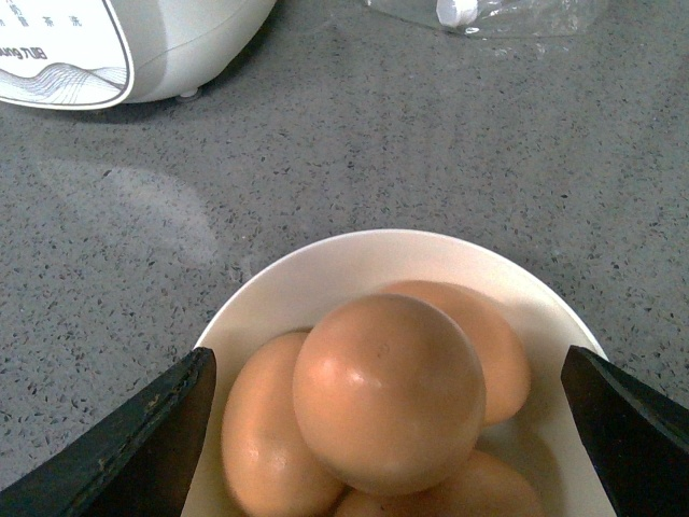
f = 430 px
the point at 348,268 camera distance: 0.143 m
distance the point at 348,268 to the point at 493,400: 0.059 m
point-to-point distance the point at 351,491–the point at 356,224: 0.125 m
the point at 536,194 camera distance: 0.208 m
the point at 56,380 or the point at 177,168 farther away: the point at 177,168
